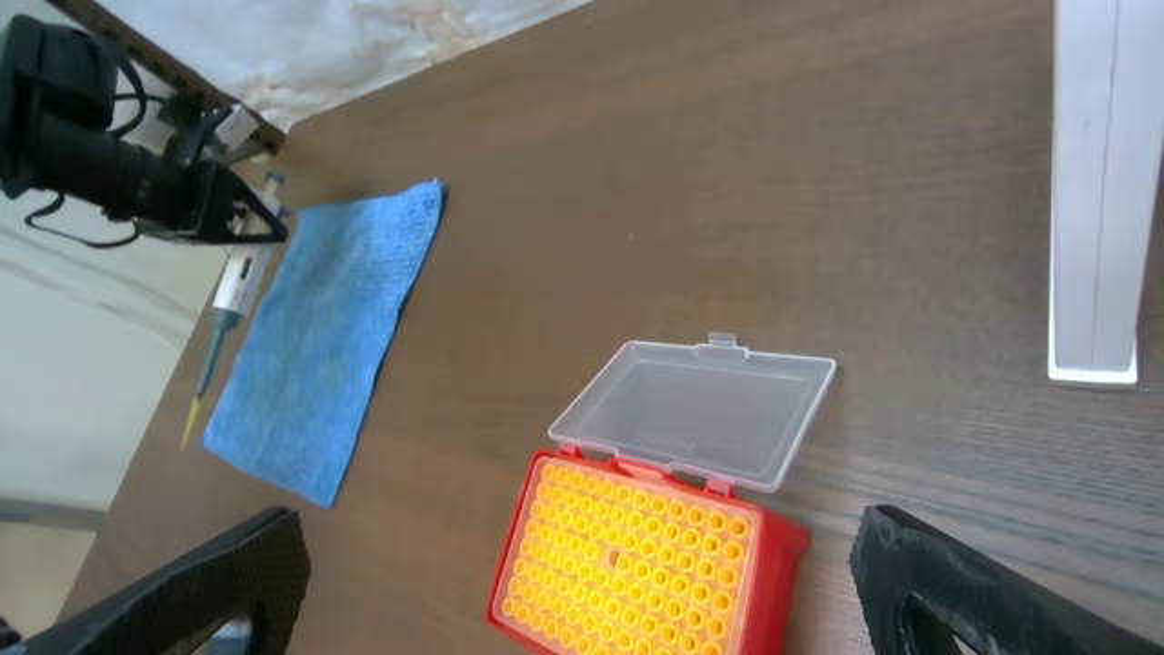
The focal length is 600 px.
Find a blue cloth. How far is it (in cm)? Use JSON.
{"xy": [293, 406], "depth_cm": 58.3}
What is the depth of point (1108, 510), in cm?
21.2
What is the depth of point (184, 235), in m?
0.52
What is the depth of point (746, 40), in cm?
40.7
